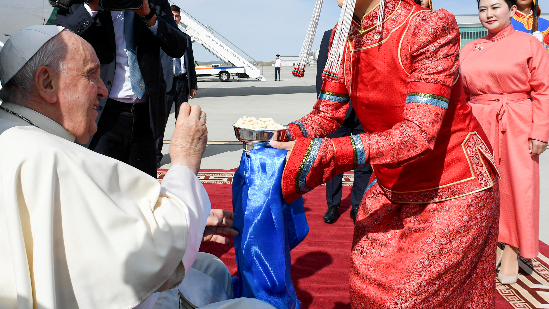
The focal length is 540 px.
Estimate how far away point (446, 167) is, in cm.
172.9
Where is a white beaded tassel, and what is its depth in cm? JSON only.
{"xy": [346, 14], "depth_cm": 174.7}
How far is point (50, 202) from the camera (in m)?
1.303
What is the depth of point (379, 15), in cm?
179.9
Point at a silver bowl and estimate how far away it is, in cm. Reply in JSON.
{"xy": [258, 136], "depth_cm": 172.4}
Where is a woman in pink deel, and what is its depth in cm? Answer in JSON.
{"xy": [510, 117], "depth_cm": 287.8}
